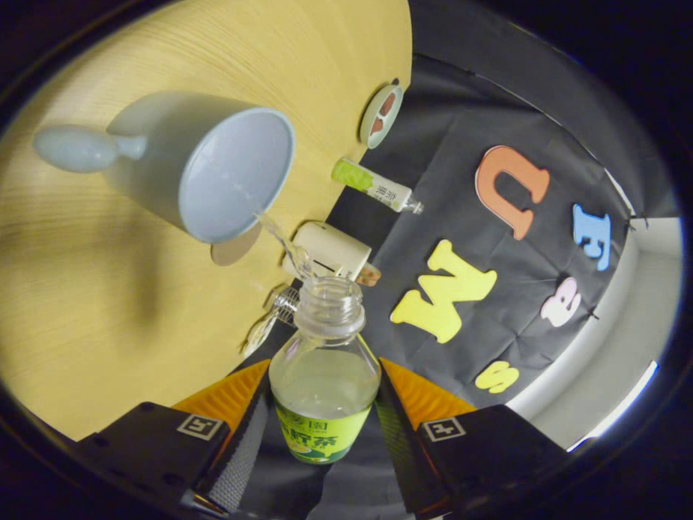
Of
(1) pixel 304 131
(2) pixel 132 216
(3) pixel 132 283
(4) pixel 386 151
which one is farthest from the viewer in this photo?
(4) pixel 386 151

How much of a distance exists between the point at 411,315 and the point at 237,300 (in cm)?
57.4

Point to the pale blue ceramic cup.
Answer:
(201,168)

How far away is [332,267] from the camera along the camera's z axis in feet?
1.567

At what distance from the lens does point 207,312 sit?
0.304 meters

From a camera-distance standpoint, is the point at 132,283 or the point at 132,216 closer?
the point at 132,216

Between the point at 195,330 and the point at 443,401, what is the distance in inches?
13.37

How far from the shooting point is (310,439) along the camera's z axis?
10.5 centimetres

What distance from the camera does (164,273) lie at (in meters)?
0.183

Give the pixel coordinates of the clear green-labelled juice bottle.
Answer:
(324,381)

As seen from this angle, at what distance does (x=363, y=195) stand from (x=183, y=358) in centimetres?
64.4

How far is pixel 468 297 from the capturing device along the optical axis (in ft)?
2.415

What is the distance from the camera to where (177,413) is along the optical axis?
0.056 metres

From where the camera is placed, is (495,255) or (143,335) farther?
(495,255)

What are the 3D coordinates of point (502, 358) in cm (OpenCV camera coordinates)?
(67.3, 46.5, 77.7)

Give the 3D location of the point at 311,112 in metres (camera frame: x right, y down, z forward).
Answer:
(-0.043, -0.234, 0.269)

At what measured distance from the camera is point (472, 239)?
2.265 ft

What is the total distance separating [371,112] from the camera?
0.403m

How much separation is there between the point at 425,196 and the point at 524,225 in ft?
1.273
